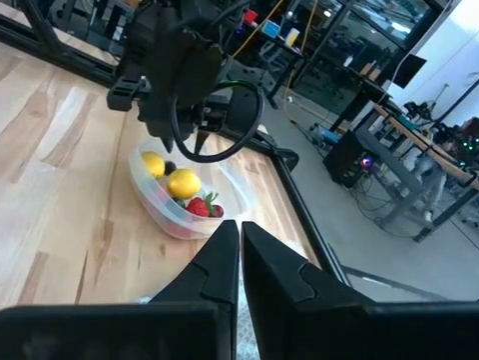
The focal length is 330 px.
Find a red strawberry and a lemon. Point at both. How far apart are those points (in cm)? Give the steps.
Red strawberry: at (199, 204), depth ≈ 42.9 cm
Lemon: at (183, 183), depth ≈ 45.0 cm
Difference in the image plane ≈ 3.6 cm
Depth difference = 45.0 − 42.9 = 2.1 cm
Straight-line distance = √(difference in the image plane² + depth difference²) = √(3.6² + 2.1²) = 4.2 cm
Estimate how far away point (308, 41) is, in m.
4.514
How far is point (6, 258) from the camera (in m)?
0.282
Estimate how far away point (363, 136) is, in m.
3.590
